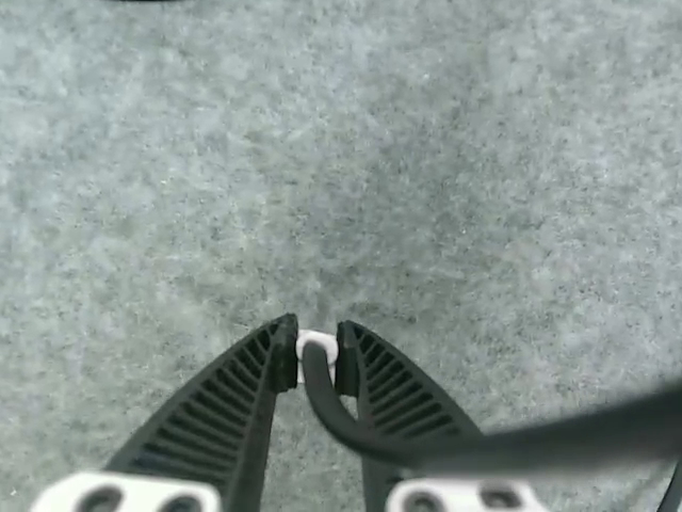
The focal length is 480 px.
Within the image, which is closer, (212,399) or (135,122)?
(212,399)

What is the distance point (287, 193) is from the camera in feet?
0.566

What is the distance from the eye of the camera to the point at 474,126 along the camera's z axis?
18.3 cm

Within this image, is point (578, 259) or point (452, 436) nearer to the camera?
point (452, 436)

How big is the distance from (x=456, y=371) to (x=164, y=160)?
12.8 centimetres

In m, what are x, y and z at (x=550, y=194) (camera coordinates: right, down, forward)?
(0.076, -0.024, 0.184)

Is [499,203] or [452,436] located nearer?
[452,436]

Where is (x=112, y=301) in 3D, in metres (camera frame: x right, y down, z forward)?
(-0.081, 0.015, 0.163)

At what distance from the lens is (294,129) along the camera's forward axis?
175 millimetres

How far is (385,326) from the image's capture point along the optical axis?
173 mm

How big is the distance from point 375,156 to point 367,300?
53mm

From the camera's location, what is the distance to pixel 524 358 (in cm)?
17.9

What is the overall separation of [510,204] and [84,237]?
15.2cm

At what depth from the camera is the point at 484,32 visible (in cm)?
18.6

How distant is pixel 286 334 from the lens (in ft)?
0.408

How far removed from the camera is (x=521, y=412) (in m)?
0.177

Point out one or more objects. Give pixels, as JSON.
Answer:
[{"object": "small white plug", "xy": [317, 335]}]

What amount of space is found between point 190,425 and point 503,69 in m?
0.166
